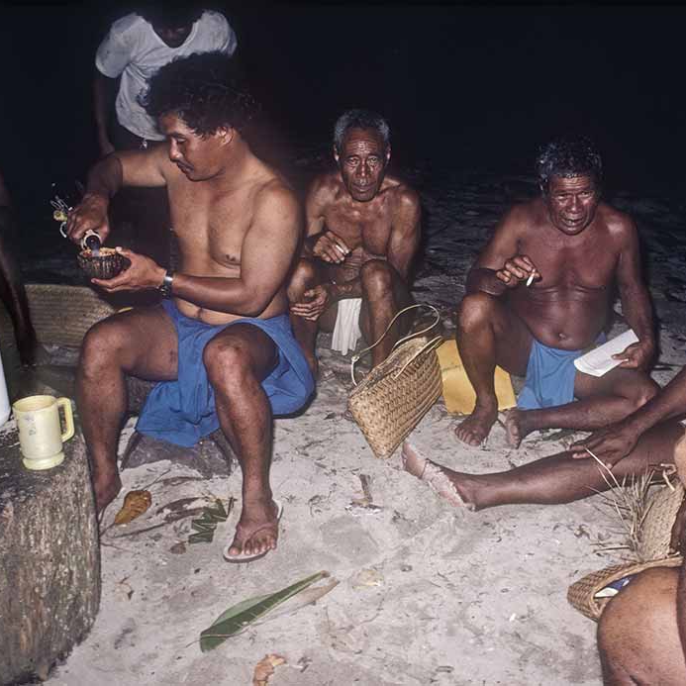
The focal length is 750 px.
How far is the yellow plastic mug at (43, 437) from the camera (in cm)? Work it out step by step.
Edges: (42, 394), (42, 470)
Physical size ≈ 25.3 cm
Apparent size = 470 − 394 = 76 px
Depth = focal length × physical size / apparent size = 750 × 25.3 / 76 = 249.7 cm
